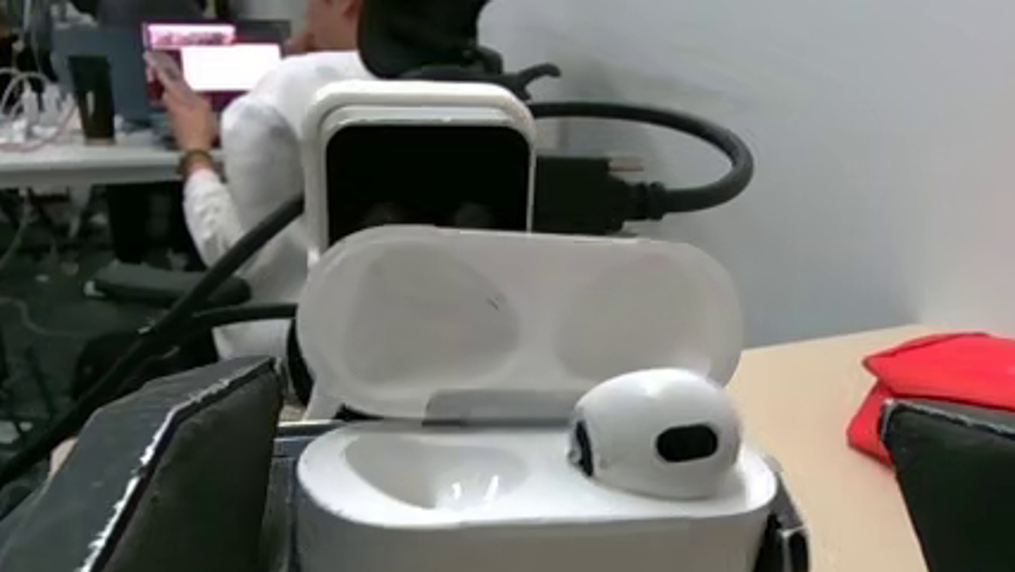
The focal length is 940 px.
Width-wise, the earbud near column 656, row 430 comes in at 1.8 cm.
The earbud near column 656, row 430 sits 10.0 cm from the camera.
